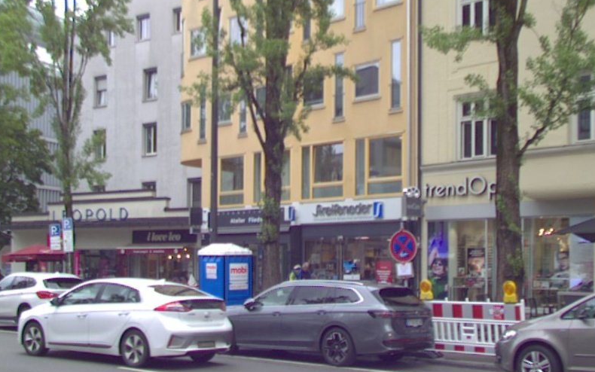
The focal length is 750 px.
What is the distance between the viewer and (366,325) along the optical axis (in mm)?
12440

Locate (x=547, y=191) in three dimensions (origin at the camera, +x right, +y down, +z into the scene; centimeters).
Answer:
(704, 18, 2160)

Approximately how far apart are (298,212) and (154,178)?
56.4 ft

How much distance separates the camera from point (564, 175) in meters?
21.3

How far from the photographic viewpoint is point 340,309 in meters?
12.8

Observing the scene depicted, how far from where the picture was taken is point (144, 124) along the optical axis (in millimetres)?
44132

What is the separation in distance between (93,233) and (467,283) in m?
23.9

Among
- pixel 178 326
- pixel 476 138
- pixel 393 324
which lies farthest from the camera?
pixel 476 138

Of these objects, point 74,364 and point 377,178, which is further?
point 377,178

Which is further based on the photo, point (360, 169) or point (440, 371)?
point (360, 169)

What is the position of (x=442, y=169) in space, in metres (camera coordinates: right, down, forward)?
(4.65, -0.51, 24.67)

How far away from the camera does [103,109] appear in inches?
1808

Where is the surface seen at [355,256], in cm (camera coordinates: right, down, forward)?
(233, 279, 3045)

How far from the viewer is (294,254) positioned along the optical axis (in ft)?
93.5

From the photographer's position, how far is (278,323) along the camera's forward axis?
13.7 metres

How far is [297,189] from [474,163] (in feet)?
24.2

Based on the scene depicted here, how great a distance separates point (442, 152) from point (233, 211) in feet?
31.8

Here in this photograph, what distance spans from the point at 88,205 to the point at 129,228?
4263 mm

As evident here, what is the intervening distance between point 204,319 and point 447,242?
47.5 ft

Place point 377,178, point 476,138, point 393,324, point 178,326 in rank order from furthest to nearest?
point 377,178 → point 476,138 → point 393,324 → point 178,326

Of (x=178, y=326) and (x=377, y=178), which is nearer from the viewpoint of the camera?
(x=178, y=326)

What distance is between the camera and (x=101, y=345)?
12322 mm

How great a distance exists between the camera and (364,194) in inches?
1049
